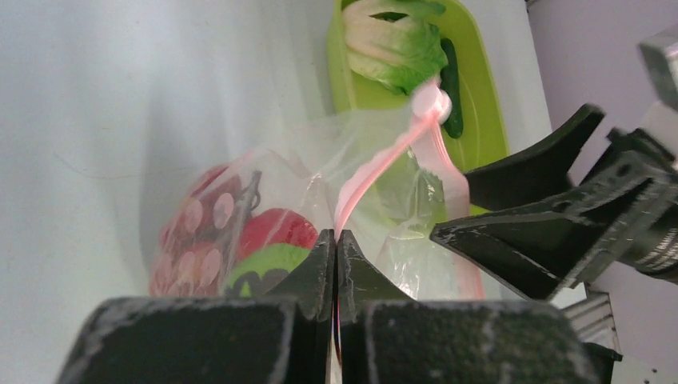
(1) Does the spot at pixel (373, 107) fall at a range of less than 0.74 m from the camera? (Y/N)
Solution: Y
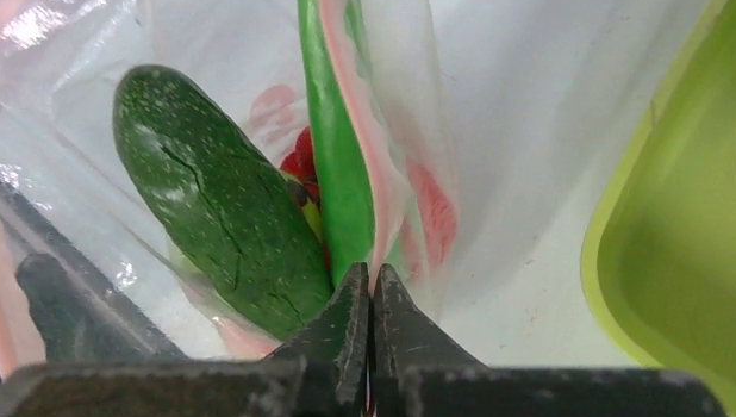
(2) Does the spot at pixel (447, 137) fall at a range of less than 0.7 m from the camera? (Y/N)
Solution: Y
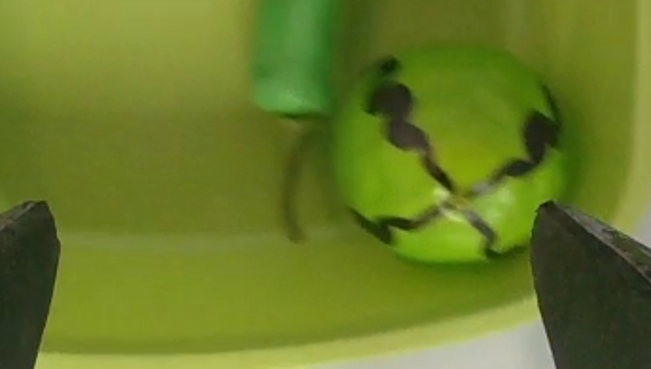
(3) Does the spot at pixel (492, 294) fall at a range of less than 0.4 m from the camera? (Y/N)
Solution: Y
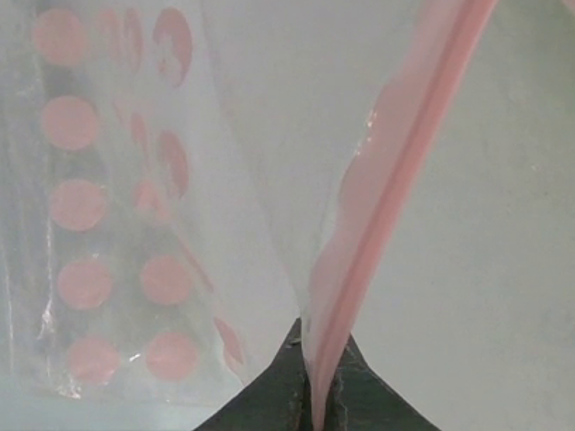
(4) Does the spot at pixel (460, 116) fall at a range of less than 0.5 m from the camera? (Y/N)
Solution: Y
